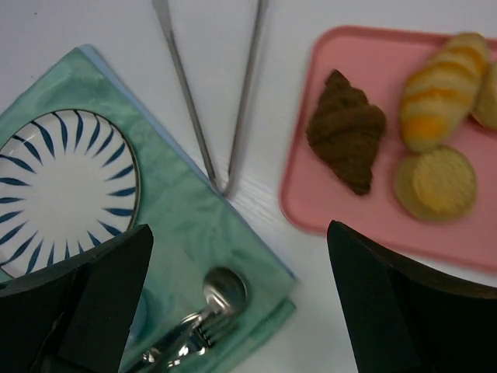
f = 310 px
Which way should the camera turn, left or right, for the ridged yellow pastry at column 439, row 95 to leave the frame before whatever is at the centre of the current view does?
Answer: left
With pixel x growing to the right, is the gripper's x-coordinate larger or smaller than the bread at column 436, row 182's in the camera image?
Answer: smaller
